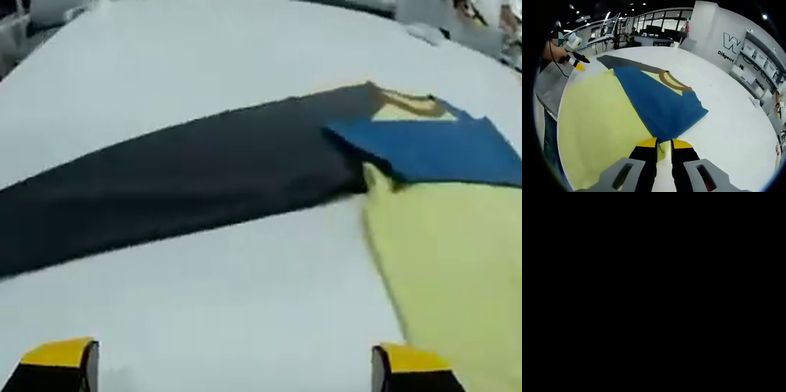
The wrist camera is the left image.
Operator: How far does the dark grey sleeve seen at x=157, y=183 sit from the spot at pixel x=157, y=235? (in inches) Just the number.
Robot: 1.8
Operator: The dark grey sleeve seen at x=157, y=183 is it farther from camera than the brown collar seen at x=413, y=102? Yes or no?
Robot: no
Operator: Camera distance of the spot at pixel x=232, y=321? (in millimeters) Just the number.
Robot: 150
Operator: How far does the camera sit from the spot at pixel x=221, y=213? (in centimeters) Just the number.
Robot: 19.9
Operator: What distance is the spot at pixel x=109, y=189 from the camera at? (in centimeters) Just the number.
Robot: 20.2
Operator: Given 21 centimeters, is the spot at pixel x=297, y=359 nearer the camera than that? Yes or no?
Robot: yes
